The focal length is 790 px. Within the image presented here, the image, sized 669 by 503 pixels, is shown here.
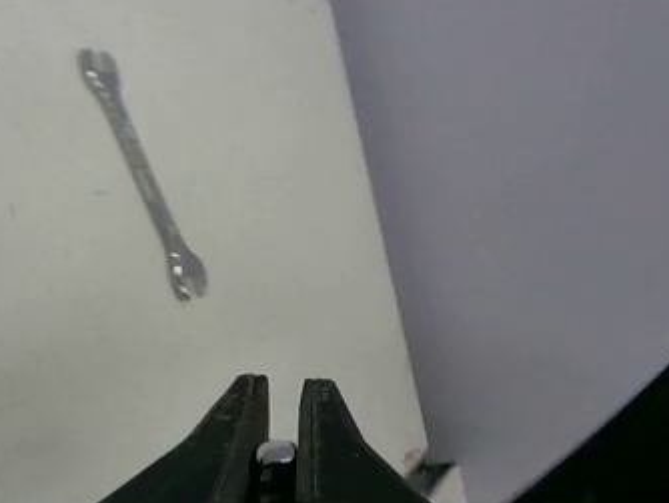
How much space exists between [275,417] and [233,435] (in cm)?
42.3

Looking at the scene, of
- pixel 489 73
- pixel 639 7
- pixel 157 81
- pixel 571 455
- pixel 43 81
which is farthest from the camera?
pixel 489 73

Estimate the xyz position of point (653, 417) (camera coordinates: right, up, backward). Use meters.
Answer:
(0.075, -0.039, -0.182)

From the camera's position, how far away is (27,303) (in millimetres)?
344

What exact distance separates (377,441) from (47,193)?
0.392 metres

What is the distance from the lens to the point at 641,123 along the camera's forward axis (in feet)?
2.336

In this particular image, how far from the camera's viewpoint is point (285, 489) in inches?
4.41

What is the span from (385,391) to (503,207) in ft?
0.703

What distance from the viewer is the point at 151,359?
414 millimetres

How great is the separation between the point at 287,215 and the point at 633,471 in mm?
435

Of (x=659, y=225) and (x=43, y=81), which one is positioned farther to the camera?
(x=659, y=225)

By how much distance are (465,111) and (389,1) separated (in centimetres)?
13.5

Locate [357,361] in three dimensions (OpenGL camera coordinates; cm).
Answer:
(1.9, -9.3, -65.8)

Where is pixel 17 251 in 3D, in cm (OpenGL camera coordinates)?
(-14.2, 0.0, -34.6)

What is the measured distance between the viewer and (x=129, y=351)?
15.70 inches

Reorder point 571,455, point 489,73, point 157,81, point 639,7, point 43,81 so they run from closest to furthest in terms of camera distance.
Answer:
point 571,455
point 43,81
point 157,81
point 639,7
point 489,73

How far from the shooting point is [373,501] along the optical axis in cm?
8.5

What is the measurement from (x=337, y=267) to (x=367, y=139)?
0.654 feet

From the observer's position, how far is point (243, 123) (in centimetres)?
56.2

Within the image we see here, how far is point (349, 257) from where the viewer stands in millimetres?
690

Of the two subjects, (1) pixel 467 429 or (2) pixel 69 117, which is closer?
(2) pixel 69 117

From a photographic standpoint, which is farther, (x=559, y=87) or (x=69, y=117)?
(x=559, y=87)

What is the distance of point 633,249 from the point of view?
28.33 inches
